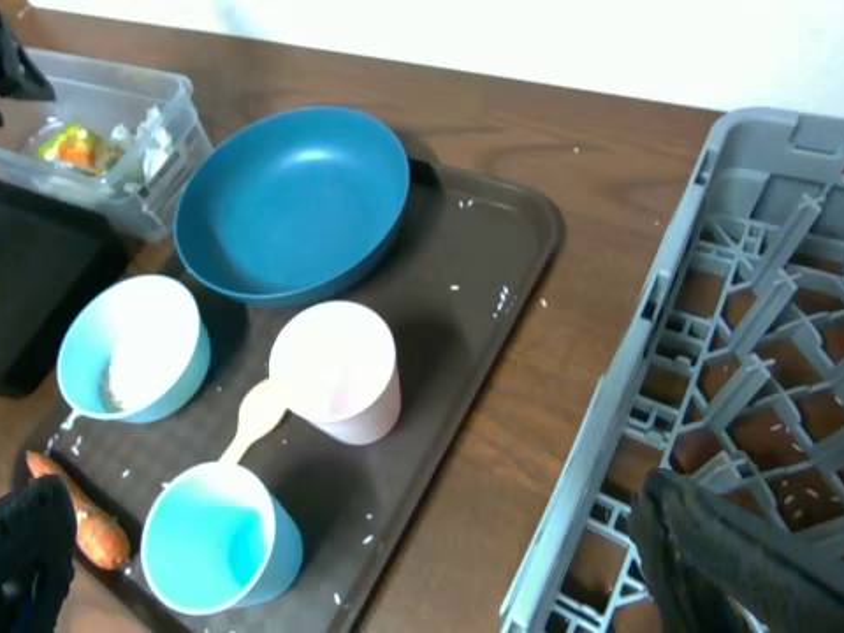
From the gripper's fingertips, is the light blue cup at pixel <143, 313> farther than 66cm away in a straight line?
no
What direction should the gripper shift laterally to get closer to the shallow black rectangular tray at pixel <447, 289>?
right
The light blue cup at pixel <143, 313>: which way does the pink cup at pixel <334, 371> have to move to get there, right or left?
left
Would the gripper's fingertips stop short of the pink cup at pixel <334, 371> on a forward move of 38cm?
no
